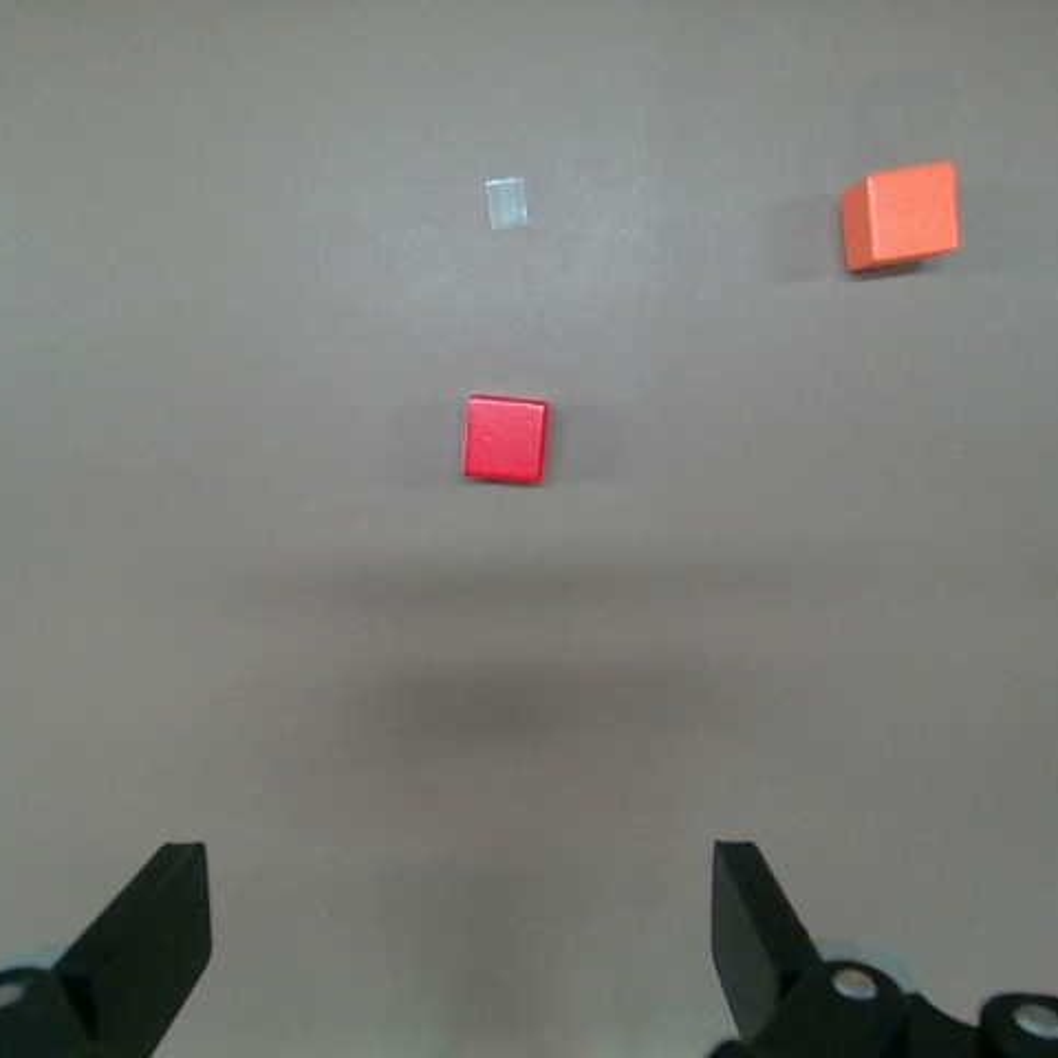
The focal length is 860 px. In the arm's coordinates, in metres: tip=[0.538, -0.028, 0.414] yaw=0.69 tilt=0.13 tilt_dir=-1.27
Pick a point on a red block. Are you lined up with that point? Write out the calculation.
Red block: at (503, 439)
Going straight down, the gripper lands at: (531, 499)
Offset right in the picture ≈ -0.016 m
Offset up in the picture ≈ 0.043 m
Picture right, in the arm's axes = (cos(yaw), sin(yaw)) = (cos(0.69), sin(0.69)) = (0.771, 0.637)
Picture up, in the arm's axes = (-sin(yaw), cos(yaw)) = (-0.637, 0.771)
Move = offset right × picture right + offset up × picture up = -0.016 × (0.771, 0.637) + 0.043 × (-0.637, 0.771) = (-0.040, 0.023) m
New position = tip + move = (0.538, -0.028) + (-0.040, 0.023) = (0.498, -0.005) m
Length of the move = √((-0.040)² + 0.023²) = 0.046 m
Lined up (within 0.02 m)? 0.046 ≥ 0.02, so no
